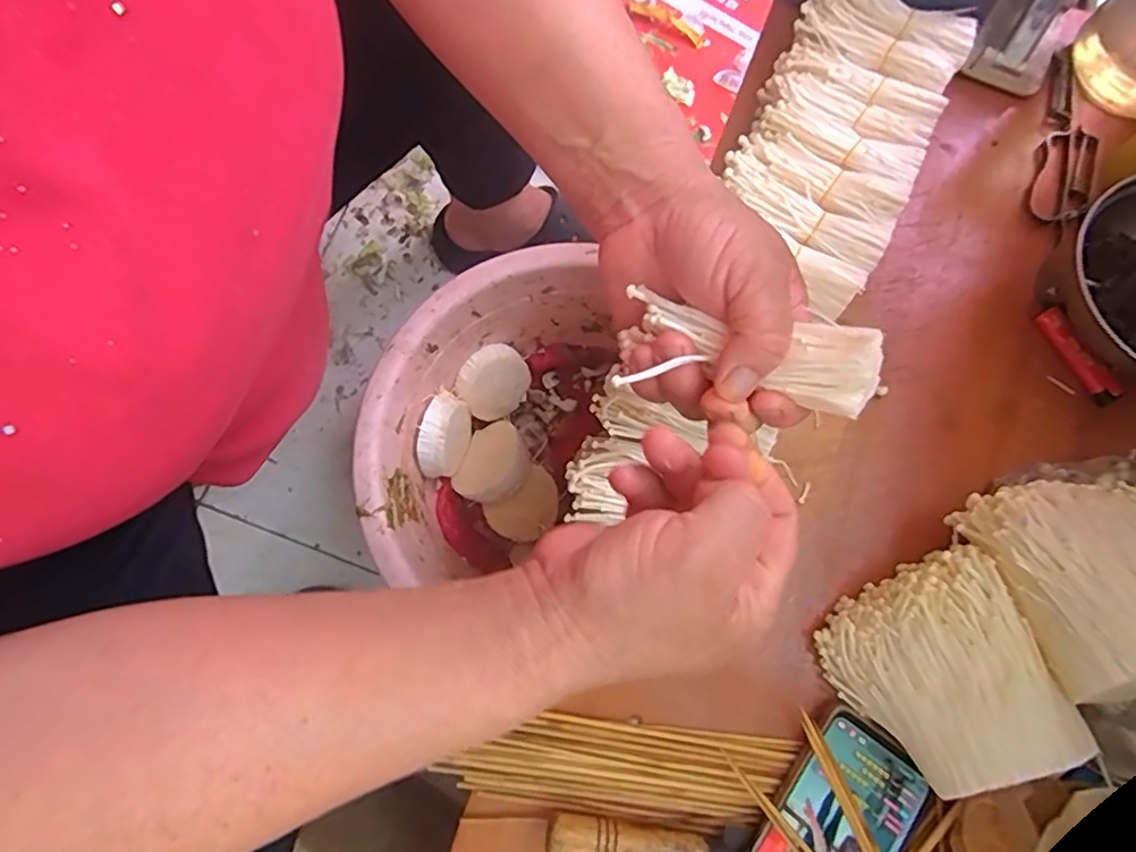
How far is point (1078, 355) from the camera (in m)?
0.448
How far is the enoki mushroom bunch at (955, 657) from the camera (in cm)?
37.2
